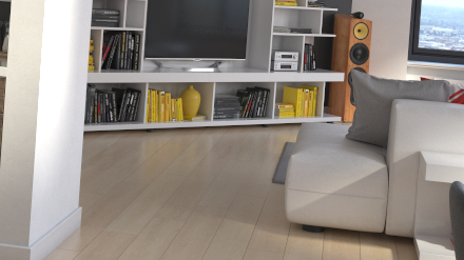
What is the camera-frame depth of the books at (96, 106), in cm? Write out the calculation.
Edges: (95, 88), (95, 124)
Physical size parallel to the image plane: about 28.7 cm
Apparent size = 124 - 88 = 36 px
Focal length: about 940 px
Depth = focal length * physical size / apparent size = 940 * 28.7 / 36 = 749.4 cm
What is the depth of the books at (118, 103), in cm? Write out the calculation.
Edges: (118, 88), (120, 121)
Physical size parallel to the image plane: about 27.0 cm
Apparent size = sqrt((120 - 118)^2 + (121 - 88)^2) = 33 px
Depth = focal length * physical size / apparent size = 940 * 27.0 / 33 = 769.1 cm
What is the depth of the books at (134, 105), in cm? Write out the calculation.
Edges: (134, 89), (130, 121)
Physical size parallel to the image plane: about 27.7 cm
Apparent size = sqrt((134 - 130)^2 + (121 - 89)^2) = 32 px
Depth = focal length * physical size / apparent size = 940 * 27.7 / 32 = 813.7 cm
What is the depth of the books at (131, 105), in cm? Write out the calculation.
Edges: (133, 89), (126, 122)
Physical size parallel to the image plane: about 28.2 cm
Apparent size = sqrt((133 - 126)^2 + (122 - 89)^2) = 34 px
Depth = focal length * physical size / apparent size = 940 * 28.2 / 34 = 779.6 cm
